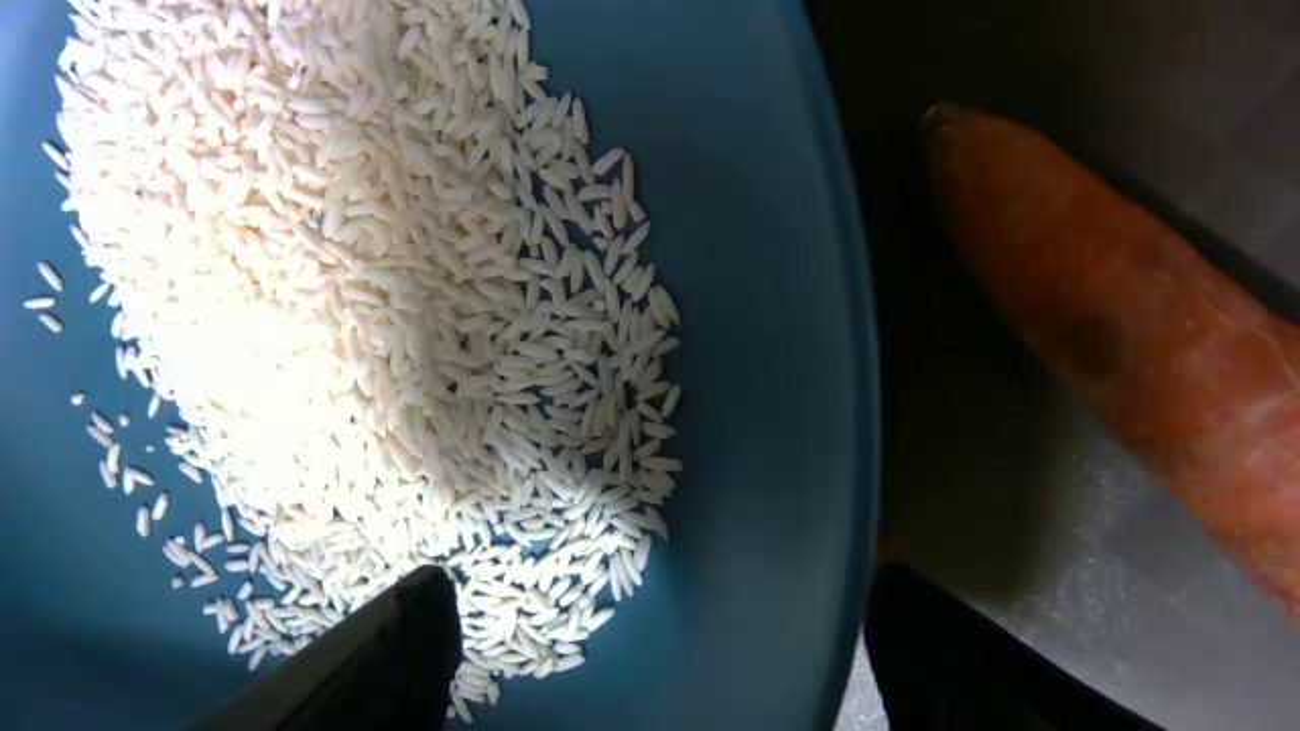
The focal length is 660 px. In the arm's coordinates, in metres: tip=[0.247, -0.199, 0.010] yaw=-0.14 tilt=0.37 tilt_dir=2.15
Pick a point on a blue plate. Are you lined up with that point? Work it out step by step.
Blue plate: pixel (720, 652)
Spot straight below the gripper: (667, 566)
Gap right in the image: about 0.011 m
Gap up in the image: about -0.007 m
Image right, in the arm's axes = (cos(yaw), sin(yaw)) = (cos(-0.14), sin(-0.14)) = (0.990, -0.140)
Image up, in the arm's axes = (-sin(yaw), cos(yaw)) = (0.140, 0.990)
Move = gap right * image right + gap up * image up = 0.011 * (0.990, -0.140) + (-0.007) * (0.140, 0.990) = (0.010, -0.008) m
Goal = tip + move = (0.247, -0.199) + (0.010, -0.008) = (0.257, -0.207) m
Length of the move = sqrt(0.010^2 + (-0.008)^2) = 0.013 m
Lined up (within 0.02 m)? 0.013 < 0.02, so yes
